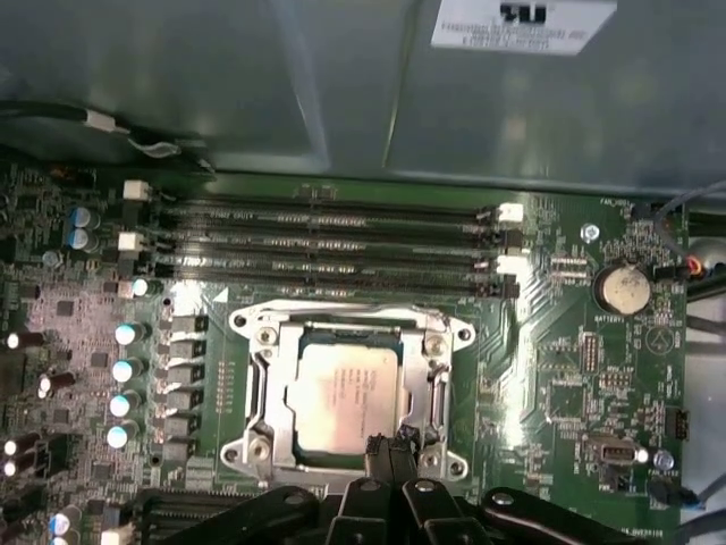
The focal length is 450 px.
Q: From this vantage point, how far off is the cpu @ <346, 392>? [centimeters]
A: 18.2 cm
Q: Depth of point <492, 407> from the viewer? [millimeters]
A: 191 mm
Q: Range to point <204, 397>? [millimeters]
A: 189 mm
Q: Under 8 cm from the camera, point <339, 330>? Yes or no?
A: no
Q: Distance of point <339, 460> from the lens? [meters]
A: 0.184 m
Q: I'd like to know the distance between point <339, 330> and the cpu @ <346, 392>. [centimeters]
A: 2.5 cm
